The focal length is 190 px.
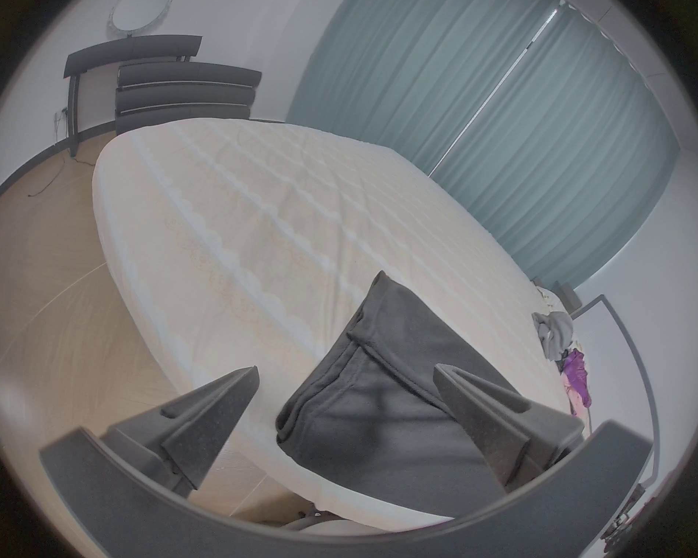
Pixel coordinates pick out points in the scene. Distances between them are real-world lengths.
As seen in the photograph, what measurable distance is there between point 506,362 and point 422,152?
1.59 meters

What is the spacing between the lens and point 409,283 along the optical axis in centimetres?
25.2

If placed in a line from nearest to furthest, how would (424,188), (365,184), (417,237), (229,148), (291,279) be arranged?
(291,279)
(229,148)
(417,237)
(365,184)
(424,188)

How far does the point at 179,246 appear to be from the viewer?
0.13 metres

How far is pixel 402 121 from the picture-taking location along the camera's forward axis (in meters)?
1.23

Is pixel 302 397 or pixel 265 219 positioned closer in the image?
pixel 302 397

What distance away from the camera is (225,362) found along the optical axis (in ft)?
0.36

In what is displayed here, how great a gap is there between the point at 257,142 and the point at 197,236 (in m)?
0.28

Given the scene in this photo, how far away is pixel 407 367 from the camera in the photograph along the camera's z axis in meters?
0.15

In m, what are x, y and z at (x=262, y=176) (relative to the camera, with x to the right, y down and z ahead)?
(-0.124, -0.146, 0.239)

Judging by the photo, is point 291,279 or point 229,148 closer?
point 291,279

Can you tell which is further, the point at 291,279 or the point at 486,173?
the point at 486,173

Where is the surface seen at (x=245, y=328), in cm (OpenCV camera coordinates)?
(-7.5, 3.6, 12.7)

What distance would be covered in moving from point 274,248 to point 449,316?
0.25 meters

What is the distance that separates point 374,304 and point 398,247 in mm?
157

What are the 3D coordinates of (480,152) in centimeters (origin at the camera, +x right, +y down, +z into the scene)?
(98.4, -94.4, 109.2)

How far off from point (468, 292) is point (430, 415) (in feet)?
0.89

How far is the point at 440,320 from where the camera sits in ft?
0.71

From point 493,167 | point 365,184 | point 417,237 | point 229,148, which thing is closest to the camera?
point 229,148

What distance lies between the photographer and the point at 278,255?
17.7cm

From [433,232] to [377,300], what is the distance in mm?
331

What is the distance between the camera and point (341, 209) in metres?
0.28

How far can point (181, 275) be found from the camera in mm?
121
